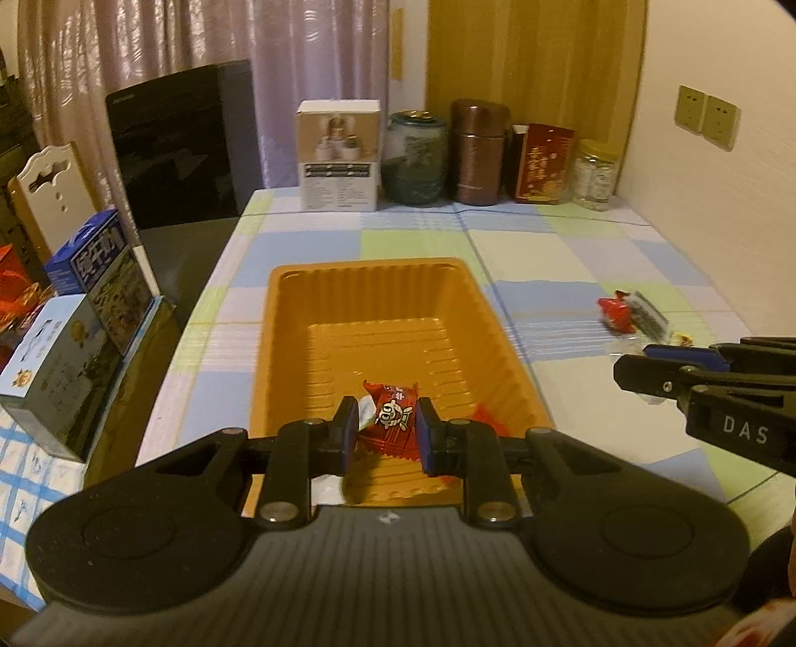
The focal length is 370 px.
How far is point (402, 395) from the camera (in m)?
0.155
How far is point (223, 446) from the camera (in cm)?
8.3
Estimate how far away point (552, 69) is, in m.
0.582
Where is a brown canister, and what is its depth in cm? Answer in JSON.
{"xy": [479, 124], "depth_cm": 57.8}
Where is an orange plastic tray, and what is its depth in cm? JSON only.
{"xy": [416, 320], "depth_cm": 42.3}
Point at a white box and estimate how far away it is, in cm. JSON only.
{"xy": [336, 131], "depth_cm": 53.5}
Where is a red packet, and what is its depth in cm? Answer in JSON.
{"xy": [391, 436], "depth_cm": 14.5}
